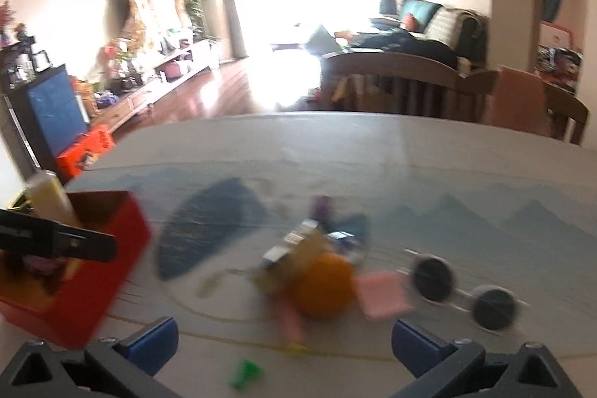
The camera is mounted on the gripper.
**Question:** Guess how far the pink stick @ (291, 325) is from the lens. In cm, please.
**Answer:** Approx. 26.2 centimetres

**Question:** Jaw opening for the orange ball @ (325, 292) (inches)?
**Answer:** Approx. 2.2 inches

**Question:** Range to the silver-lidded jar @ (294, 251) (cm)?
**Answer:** Approx. 25.2 centimetres

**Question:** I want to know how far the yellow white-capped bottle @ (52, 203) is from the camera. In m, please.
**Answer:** Approx. 0.332 metres

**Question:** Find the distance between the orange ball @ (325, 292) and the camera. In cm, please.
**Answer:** Approx. 24.9 centimetres

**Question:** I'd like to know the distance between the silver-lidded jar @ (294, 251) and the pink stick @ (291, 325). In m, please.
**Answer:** Approx. 0.061 metres

